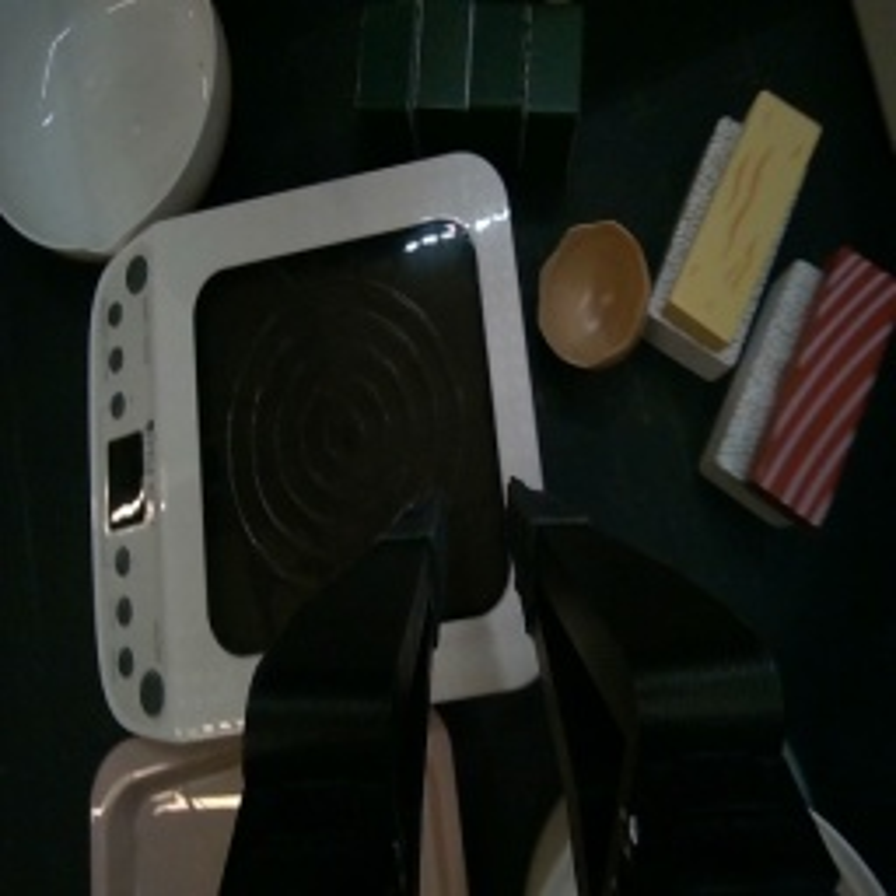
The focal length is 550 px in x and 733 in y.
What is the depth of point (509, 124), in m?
0.235
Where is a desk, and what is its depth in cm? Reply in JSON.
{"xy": [631, 106], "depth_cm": 26.5}
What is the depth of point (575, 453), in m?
0.244
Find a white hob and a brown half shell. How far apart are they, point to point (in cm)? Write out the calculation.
White hob: at (323, 404), depth ≈ 22.4 cm
Brown half shell: at (596, 292), depth ≈ 23.6 cm
Offset across the image ≈ 12.0 cm
Depth offset = 23.6 - 22.4 = 1.2 cm
Total distance = √(offset across the image² + depth offset²) = √(12.0² + 1.2²) = 12.1 cm
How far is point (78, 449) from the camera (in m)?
0.270
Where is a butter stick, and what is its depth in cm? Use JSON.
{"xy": [740, 222], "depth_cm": 21.9}
